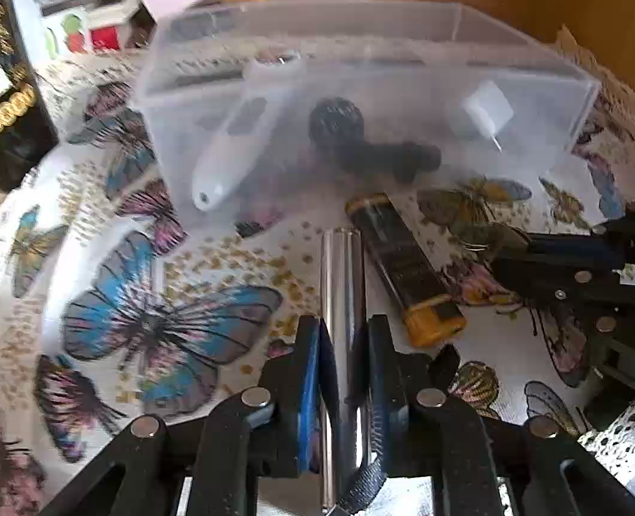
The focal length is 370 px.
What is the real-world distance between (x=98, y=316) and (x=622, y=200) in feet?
1.074

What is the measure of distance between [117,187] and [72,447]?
0.141 meters

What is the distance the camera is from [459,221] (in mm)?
175

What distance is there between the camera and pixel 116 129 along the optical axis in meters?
0.215

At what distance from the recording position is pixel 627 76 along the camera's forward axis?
0.265 metres

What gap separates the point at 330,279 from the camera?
120 mm

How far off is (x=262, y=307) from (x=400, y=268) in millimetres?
58

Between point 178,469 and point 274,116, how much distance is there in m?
0.121

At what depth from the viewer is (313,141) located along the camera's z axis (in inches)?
5.87

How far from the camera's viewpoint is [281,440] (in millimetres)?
71

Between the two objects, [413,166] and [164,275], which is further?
[413,166]

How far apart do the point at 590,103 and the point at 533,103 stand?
5.6cm

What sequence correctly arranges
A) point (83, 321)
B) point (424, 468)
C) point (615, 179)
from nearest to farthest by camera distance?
point (424, 468), point (83, 321), point (615, 179)

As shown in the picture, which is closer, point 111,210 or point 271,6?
point 111,210

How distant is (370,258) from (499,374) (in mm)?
74

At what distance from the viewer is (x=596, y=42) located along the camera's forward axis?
28.8 centimetres

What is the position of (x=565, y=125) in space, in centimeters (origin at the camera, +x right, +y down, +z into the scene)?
(15.7, -8.3, 18.2)

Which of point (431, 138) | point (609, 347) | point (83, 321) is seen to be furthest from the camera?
point (431, 138)

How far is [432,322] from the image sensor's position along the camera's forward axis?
0.430 ft

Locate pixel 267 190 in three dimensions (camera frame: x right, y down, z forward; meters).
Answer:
(-0.024, -0.031, 0.167)

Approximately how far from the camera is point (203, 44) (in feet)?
0.813

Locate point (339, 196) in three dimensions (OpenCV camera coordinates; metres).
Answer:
(0.011, -0.031, 0.181)
